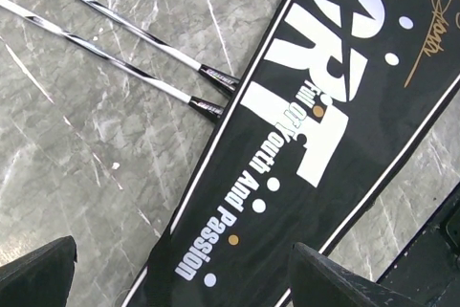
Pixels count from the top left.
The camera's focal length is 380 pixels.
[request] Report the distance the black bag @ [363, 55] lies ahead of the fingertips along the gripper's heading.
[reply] Around 297 millimeters forward.
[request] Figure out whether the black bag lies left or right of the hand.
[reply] My answer: right.
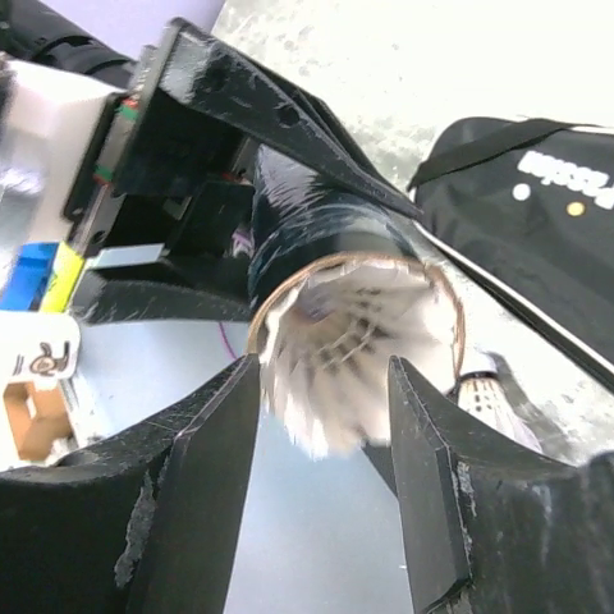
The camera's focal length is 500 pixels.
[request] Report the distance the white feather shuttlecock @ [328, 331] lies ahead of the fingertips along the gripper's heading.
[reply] Around 25 millimeters forward.
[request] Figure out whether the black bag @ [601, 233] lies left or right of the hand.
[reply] My answer: right.
